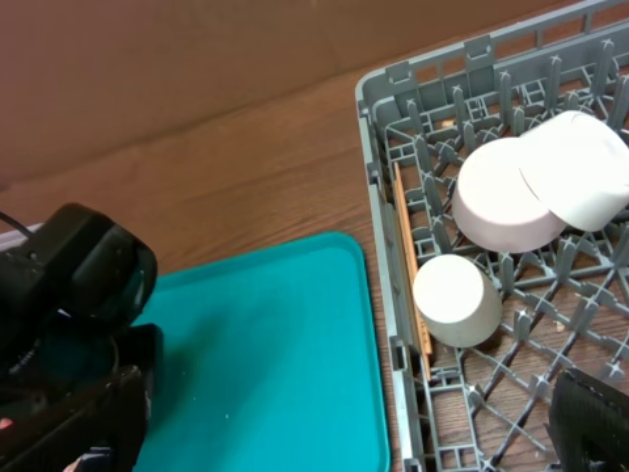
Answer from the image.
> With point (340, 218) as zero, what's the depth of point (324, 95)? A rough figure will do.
12 cm.
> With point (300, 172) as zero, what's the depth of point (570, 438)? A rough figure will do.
-55 cm.
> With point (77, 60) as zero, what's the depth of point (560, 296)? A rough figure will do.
-26 cm.
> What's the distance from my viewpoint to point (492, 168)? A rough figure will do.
40 cm.
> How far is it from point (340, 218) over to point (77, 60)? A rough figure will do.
47 cm.
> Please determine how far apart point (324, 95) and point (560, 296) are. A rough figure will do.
46 cm.
